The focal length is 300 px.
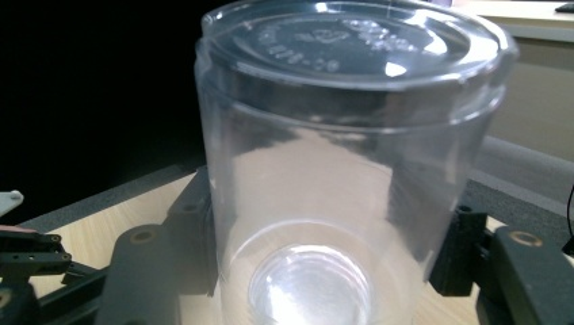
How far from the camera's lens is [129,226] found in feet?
1.325

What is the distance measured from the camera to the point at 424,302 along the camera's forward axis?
29.3cm

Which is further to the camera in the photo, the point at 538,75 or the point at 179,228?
the point at 538,75

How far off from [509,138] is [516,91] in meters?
0.229

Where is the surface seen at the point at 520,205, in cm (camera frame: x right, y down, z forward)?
(113.0, 20.8, 140.9)

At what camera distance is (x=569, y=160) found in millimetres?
1216

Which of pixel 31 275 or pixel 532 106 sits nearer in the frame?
pixel 31 275

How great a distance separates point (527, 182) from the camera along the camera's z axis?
140.0 centimetres

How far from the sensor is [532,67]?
3.822ft

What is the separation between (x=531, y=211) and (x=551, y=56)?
70.5cm

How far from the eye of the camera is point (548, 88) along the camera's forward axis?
1158 mm

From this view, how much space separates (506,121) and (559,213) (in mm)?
485

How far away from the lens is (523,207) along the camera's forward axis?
1398 mm

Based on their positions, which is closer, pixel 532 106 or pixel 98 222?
pixel 98 222

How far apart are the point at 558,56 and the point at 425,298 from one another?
129.2 centimetres

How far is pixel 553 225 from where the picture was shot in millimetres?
1299

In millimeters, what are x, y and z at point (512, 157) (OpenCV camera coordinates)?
(1086, -21, 1403)
